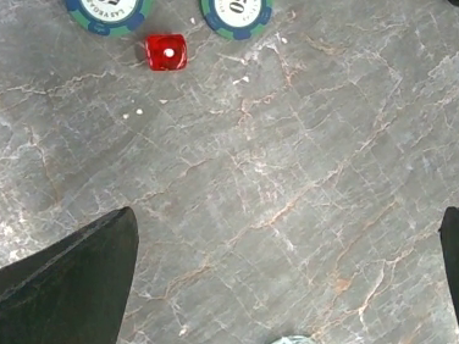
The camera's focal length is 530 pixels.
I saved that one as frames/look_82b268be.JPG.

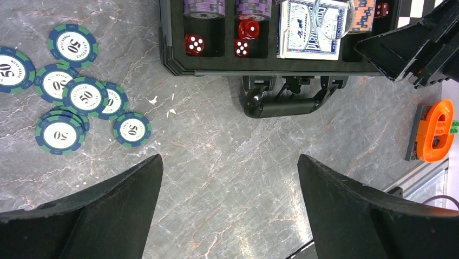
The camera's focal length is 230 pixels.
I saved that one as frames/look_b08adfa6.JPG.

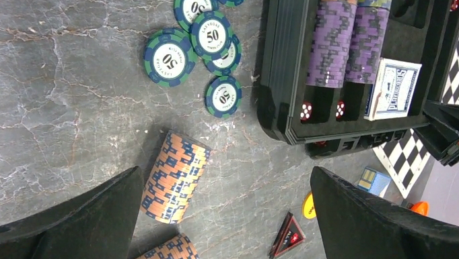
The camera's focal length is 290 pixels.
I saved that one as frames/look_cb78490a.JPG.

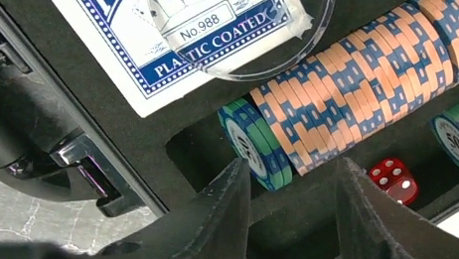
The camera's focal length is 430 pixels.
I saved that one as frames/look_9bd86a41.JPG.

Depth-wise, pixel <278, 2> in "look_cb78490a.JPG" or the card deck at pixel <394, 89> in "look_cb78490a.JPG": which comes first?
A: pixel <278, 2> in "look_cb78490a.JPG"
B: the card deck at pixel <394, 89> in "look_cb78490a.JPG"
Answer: A
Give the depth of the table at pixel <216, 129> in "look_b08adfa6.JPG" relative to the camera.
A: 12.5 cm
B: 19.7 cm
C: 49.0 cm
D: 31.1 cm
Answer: D
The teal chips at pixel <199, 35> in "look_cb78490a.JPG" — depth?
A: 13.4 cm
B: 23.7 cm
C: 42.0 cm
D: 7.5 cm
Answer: B
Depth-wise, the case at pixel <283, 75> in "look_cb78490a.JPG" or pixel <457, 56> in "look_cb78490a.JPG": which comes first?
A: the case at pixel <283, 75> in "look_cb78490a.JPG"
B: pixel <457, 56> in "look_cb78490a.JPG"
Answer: A
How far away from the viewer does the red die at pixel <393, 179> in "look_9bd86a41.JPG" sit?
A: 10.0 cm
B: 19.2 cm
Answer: B
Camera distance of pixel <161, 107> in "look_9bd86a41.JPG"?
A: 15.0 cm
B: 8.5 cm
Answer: A
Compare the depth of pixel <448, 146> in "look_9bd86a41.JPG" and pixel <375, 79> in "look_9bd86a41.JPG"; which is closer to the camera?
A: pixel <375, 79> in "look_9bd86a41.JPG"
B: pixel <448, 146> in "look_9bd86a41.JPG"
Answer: A
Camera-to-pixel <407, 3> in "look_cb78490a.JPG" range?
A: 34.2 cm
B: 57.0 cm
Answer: A
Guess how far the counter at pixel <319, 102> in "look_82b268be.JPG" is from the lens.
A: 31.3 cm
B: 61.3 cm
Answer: A
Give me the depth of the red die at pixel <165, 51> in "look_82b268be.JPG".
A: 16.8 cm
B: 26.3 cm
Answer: B
